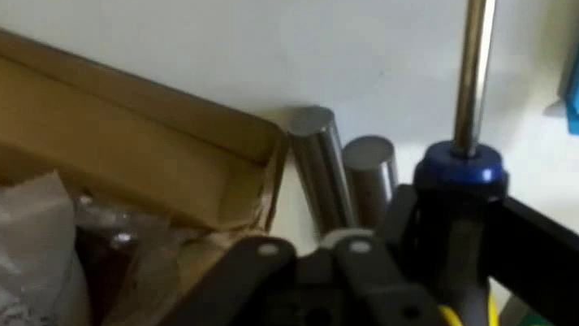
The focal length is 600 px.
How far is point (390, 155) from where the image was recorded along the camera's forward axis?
0.196 m

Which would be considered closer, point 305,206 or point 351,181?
point 351,181

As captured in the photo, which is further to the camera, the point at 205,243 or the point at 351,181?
the point at 205,243

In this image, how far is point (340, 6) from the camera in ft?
0.645

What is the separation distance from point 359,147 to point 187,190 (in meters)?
0.066

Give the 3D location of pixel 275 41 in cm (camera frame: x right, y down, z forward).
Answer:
(-0.5, -4.3, 21.2)

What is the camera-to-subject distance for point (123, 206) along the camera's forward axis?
0.208 metres

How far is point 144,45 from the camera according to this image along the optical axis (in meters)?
0.227

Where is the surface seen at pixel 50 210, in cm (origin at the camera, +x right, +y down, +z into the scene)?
(-7.8, 1.5, 20.3)

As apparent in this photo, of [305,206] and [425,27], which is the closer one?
[425,27]

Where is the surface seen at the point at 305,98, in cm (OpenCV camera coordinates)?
(0.6, -2.4, 22.5)

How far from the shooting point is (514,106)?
8.04 inches

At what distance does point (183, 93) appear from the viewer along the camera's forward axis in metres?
0.237

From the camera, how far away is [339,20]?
7.89 inches

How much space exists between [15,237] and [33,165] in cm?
2.6

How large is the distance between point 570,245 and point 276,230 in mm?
169

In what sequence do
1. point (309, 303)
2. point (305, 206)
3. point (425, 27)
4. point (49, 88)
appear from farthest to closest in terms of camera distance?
point (305, 206)
point (49, 88)
point (425, 27)
point (309, 303)

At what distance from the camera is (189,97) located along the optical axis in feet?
0.773

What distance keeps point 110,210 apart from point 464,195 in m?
0.121

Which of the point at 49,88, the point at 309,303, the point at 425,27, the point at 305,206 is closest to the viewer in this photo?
the point at 309,303

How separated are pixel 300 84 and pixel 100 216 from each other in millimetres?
83

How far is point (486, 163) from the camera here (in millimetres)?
141

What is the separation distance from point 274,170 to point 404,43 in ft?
0.232
